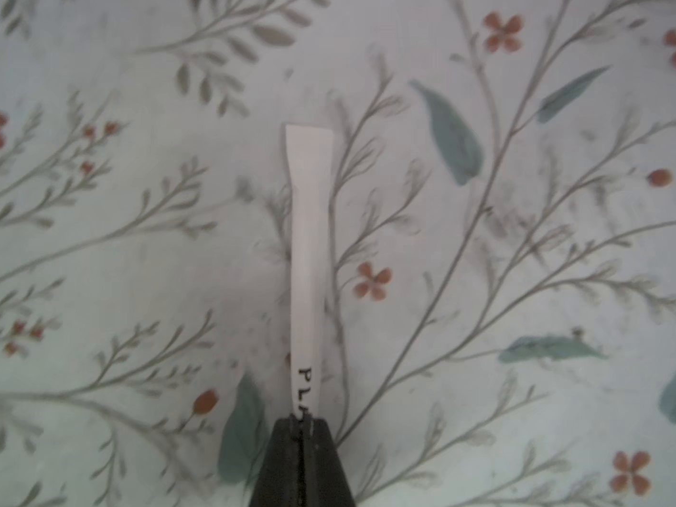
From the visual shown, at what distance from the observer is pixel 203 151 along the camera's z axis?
0.098 metres

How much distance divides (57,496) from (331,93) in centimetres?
14.5

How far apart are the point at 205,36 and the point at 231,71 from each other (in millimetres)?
13

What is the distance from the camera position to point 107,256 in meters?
0.092

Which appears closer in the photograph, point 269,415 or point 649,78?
point 269,415

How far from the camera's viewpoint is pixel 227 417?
9.6cm

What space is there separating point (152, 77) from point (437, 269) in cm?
10.8

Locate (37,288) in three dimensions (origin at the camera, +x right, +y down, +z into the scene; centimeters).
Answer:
(-9.3, 1.0, 8.8)

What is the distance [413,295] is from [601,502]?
0.293 ft

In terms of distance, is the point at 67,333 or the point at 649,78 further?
the point at 649,78

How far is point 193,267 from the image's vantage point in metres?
0.096

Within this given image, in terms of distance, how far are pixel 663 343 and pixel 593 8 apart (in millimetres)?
107

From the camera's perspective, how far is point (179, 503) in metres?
0.093

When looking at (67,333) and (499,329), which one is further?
(499,329)

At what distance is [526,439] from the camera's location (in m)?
0.112

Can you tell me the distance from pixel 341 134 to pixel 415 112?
0.025 m

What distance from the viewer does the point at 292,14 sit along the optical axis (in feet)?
0.341

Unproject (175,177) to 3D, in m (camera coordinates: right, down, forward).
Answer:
(-0.052, -0.022, 0.096)

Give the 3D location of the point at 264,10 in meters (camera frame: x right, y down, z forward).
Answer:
(-0.024, -0.073, 0.102)

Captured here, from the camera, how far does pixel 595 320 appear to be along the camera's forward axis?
118 mm

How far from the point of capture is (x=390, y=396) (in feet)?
0.346
